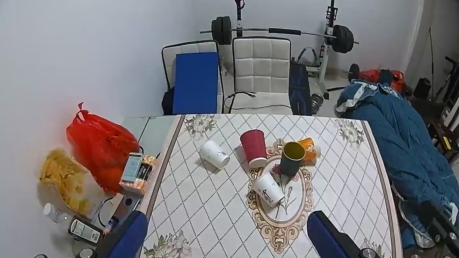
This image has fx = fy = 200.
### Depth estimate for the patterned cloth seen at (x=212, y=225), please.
54.5 cm or so.

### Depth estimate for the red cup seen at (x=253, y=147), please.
62.3 cm or so.

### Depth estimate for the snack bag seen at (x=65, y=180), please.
44.6 cm or so.

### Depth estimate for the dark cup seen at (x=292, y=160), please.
53.6 cm or so.

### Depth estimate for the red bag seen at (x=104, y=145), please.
57.8 cm or so.

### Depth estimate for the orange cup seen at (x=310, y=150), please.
59.7 cm or so.

